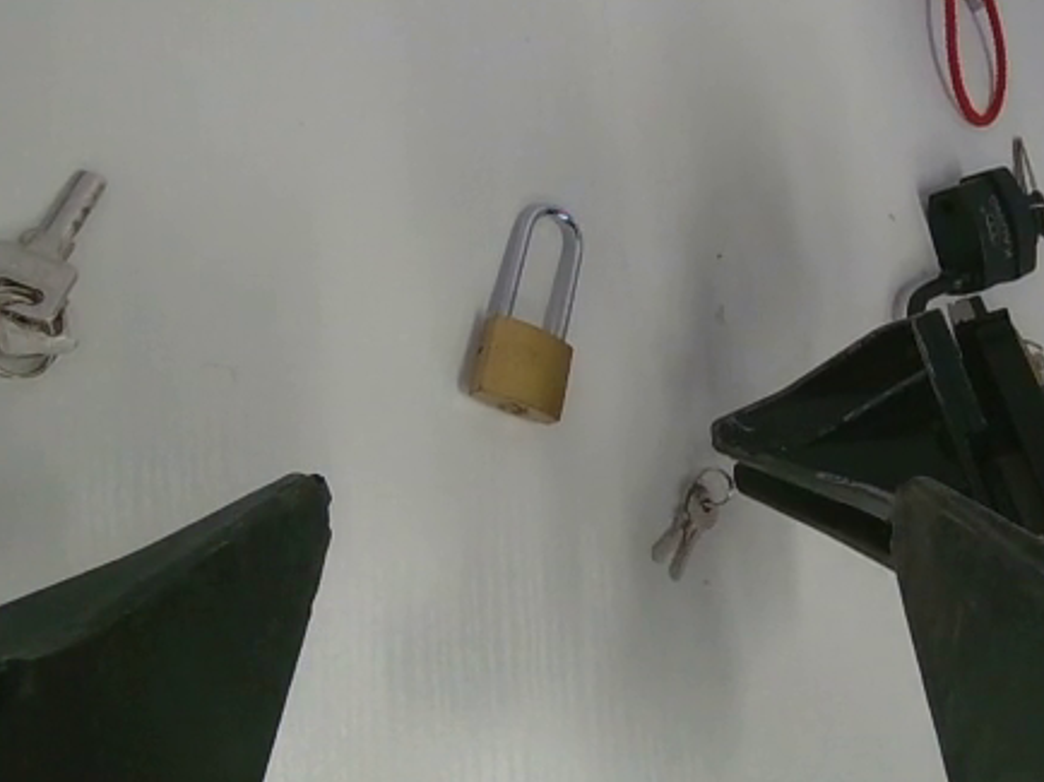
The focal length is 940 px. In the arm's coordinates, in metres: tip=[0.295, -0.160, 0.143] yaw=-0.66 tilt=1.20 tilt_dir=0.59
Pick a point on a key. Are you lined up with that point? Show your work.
Key: pixel (27, 265)
Where the gripper would land if lowered straight down: (297, 527)
Gap right in the image ≈ -0.071 m
Gap up in the image ≈ 0.057 m
Image right, in the arm's axes = (cos(yaw), sin(yaw)) = (cos(-0.66), sin(-0.66)) = (0.790, -0.613)
Image up, in the arm's axes = (-sin(yaw), cos(yaw)) = (0.613, 0.790)
Move = gap right * image right + gap up * image up = -0.071 * (0.790, -0.613) + 0.057 * (0.613, 0.790) = (-0.021, 0.089) m
Target = tip + move = (0.295, -0.160) + (-0.021, 0.089) = (0.274, -0.071) m
Length of the move = sqrt((-0.021)^2 + 0.089^2) = 0.091 m
Lined up (within 0.02 m)? 0.091 >= 0.02, so no
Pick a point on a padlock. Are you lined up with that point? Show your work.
Padlock: pixel (523, 357)
Where the gripper would land if lowered straight down: (297, 527)
Gap right in the image ≈ 0.060 m
Gap up in the image ≈ 0.053 m
Image right, in the arm's axes = (cos(yaw), sin(yaw)) = (cos(-0.66), sin(-0.66)) = (0.790, -0.613)
Image up, in the arm's axes = (-sin(yaw), cos(yaw)) = (0.613, 0.790)
Move = gap right * image right + gap up * image up = 0.060 * (0.790, -0.613) + 0.053 * (0.613, 0.790) = (0.080, 0.005) m
Target = tip + move = (0.295, -0.160) + (0.080, 0.005) = (0.375, -0.155) m
Length of the move = sqrt(0.080^2 + 0.005^2) = 0.080 m
Lined up (within 0.02 m)? 0.080 >= 0.02, so no
